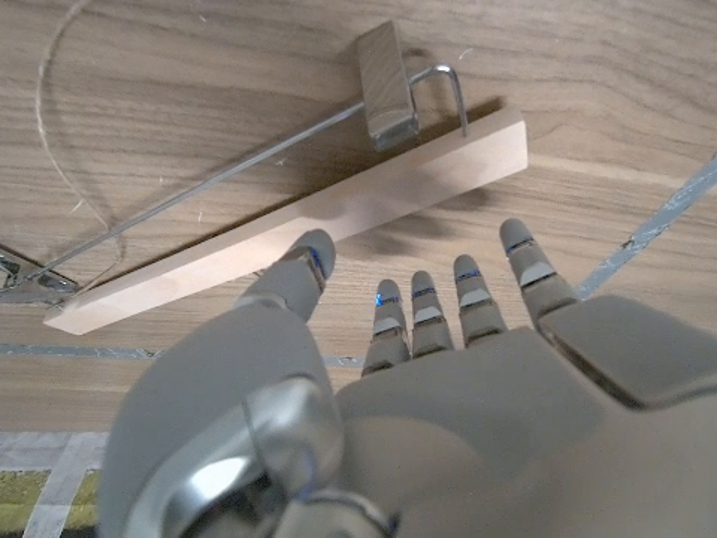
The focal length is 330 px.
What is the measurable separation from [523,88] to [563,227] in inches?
3.99

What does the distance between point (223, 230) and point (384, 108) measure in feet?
0.450

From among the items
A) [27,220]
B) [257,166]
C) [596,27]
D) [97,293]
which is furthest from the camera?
[97,293]

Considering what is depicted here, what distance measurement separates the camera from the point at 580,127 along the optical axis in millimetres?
167

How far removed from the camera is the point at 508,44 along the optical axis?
0.140m

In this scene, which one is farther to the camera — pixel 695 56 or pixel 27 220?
pixel 27 220

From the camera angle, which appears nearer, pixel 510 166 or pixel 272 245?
pixel 510 166

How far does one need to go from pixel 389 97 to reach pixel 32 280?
26.7 cm

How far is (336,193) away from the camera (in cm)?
17.7

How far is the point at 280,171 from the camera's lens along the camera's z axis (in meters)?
0.182

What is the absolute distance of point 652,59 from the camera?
0.145 metres

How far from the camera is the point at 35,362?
34.0 cm

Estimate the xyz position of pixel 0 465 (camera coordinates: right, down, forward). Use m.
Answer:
(-0.504, 0.255, 0.476)

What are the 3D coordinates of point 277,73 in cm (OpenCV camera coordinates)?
(-3.5, -7.8, 14.7)

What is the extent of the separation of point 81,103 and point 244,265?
0.335ft

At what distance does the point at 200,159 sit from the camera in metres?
0.176

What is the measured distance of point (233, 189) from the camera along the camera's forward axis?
0.190 meters
